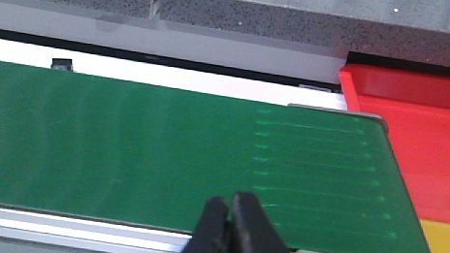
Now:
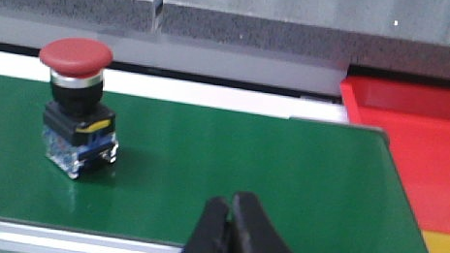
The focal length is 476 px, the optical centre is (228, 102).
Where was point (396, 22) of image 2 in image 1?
[396, 9]
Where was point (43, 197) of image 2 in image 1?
[41, 183]
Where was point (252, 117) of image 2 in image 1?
[251, 105]
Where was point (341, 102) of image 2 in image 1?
[340, 90]
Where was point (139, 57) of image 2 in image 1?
[137, 44]
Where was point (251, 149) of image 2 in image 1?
[250, 137]
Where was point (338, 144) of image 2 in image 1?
[337, 132]
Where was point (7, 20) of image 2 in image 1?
[4, 6]
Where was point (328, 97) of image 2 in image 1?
[327, 85]
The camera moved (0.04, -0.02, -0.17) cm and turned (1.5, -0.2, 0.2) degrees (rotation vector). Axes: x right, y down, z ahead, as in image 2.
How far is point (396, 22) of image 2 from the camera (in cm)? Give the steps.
In image 1: (396, 9)
Lens distortion: small
Without the rotation = (396, 9) rotated by (-1.5, 0.2, -0.2) degrees = (397, 21)
Shift in x = 397 - 396 = 1 px, too small to triangulate
Estimated depth ≈ 54.8 cm
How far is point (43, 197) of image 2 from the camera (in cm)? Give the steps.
In image 1: (41, 183)
Lens distortion: small
Without the rotation = (41, 183) rotated by (-1.5, 0.2, -0.2) degrees = (42, 196)
Shift in x = 42 - 43 = -1 px, too small to triangulate
Estimated depth ≈ 26.5 cm
